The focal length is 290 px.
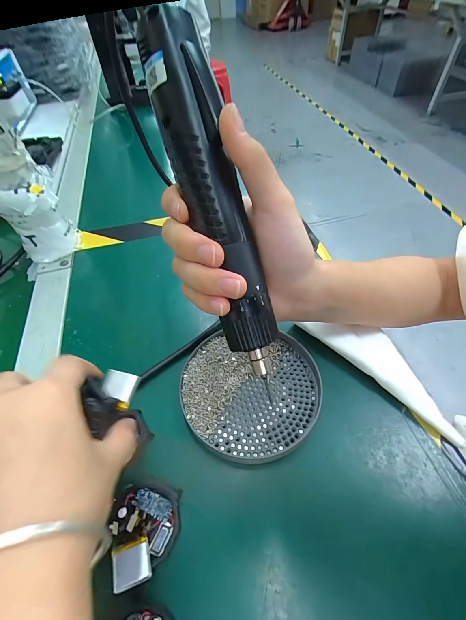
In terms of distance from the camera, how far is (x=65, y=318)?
0.311m

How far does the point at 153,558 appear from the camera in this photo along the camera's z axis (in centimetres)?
18.0

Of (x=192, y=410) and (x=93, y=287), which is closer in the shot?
(x=192, y=410)

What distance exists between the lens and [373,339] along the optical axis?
272 millimetres

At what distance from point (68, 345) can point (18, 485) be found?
0.674ft

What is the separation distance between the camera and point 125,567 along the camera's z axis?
0.173m

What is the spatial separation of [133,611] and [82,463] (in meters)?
0.112

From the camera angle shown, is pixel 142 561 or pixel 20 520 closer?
pixel 20 520

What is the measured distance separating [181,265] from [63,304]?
0.712ft

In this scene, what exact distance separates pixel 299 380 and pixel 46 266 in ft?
1.081

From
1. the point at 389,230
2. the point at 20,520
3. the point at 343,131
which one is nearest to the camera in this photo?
the point at 20,520

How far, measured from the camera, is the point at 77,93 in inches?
30.40

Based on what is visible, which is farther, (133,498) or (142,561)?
(133,498)

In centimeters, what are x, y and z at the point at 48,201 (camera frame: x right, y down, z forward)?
(-19.8, -11.6, 32.0)

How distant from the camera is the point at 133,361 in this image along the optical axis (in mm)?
276

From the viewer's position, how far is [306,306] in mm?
201

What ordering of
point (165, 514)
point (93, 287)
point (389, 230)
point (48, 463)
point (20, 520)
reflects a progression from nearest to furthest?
point (20, 520) < point (48, 463) < point (165, 514) < point (93, 287) < point (389, 230)

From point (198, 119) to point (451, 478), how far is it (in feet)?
0.961

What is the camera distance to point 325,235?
65.44 inches

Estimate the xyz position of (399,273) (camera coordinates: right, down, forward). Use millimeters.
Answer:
(153, -33, 265)

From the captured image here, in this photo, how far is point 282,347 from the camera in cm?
26.8

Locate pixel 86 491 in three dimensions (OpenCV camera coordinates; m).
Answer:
(-0.060, 0.075, 0.119)

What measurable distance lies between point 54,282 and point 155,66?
0.270 meters
